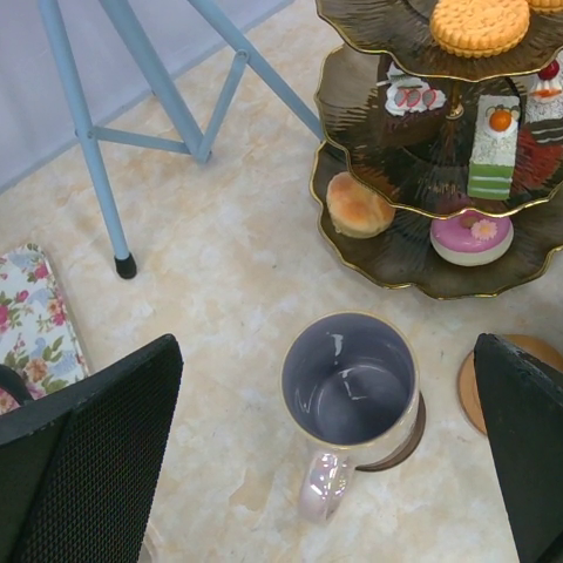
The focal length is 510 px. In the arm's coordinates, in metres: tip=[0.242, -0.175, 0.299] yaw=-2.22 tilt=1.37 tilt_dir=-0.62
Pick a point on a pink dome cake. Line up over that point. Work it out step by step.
Pink dome cake: pixel (473, 235)
Going straight down, the gripper lands at: (376, 450)
Error right in the picture ≈ 0.084 m
Error up in the picture ≈ 0.179 m
Picture right, in the arm's axes = (cos(yaw), sin(yaw)) = (cos(-2.22), sin(-2.22)) = (-0.605, -0.797)
Picture up, in the arm's axes = (-sin(yaw), cos(yaw)) = (0.797, -0.605)
Move = error right × picture right + error up × picture up = 0.084 × (-0.605, -0.797) + 0.179 × (0.797, -0.605) = (0.092, -0.175) m
Goal = tip + move = (0.242, -0.175) + (0.092, -0.175) = (0.334, -0.350) m
Distance to move = √(0.092² + (-0.175)²) = 0.198 m
Lined up already (within 0.02 m)? 0.198 ≥ 0.02, so no
